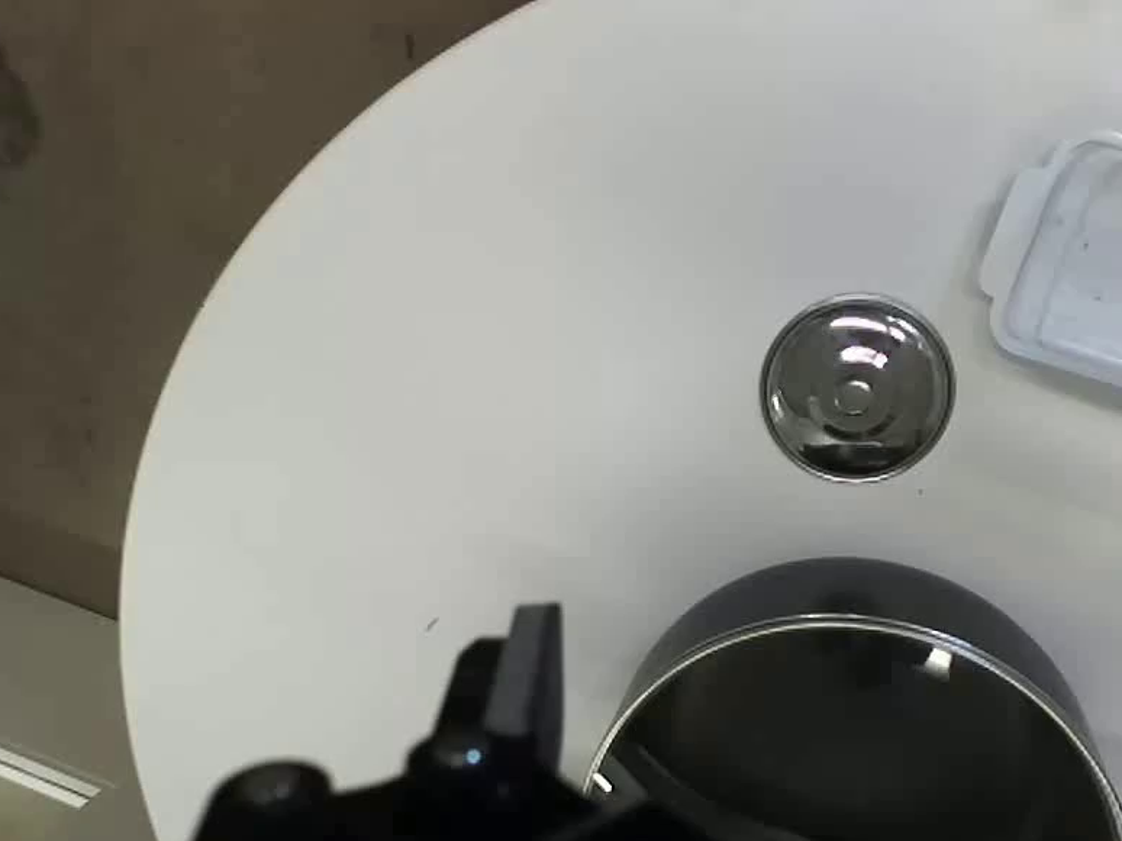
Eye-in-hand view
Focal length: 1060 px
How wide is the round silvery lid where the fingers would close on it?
9.3 cm
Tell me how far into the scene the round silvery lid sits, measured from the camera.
52.3 cm
